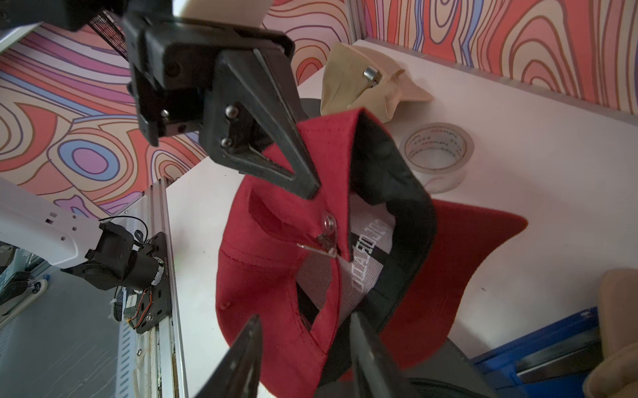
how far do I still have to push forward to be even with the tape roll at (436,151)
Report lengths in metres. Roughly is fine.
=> ~0.32 metres
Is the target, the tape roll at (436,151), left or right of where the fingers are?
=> right
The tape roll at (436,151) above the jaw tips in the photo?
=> yes
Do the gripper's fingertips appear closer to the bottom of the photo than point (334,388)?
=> no
